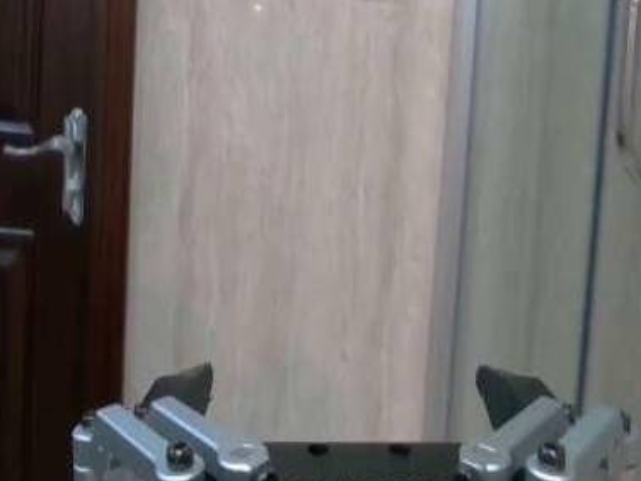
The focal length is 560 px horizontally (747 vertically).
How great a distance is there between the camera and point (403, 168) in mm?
925

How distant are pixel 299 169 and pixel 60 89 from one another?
43.8 cm

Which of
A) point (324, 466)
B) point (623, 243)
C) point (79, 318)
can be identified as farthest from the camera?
point (79, 318)

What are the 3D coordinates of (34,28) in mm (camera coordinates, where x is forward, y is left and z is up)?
(934, 499, 278)

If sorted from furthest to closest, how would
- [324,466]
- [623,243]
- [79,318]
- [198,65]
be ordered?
[79,318] → [198,65] → [623,243] → [324,466]

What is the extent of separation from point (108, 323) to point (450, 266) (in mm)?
560

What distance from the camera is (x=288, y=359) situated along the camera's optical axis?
3.064ft

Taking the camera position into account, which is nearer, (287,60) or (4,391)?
(287,60)

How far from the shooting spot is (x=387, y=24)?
90.0 centimetres

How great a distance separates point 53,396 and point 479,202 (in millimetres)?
798

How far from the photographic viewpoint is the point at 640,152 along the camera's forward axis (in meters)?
0.503

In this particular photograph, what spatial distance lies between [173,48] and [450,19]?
461 mm

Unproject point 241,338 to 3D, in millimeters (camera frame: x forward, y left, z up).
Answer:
(922, 133, -121)

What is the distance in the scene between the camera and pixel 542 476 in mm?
129

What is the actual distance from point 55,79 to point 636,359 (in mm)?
922

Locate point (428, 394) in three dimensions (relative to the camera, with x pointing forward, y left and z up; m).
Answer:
(0.945, -0.183, -0.195)

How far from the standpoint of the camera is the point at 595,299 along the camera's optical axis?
1.814 feet

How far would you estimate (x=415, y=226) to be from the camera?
36.90 inches

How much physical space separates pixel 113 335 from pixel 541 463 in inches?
32.94

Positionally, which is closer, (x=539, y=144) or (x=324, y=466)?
(x=324, y=466)

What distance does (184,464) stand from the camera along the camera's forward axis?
130mm

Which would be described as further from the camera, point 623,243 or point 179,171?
point 179,171

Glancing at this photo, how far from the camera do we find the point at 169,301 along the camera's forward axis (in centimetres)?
90.3
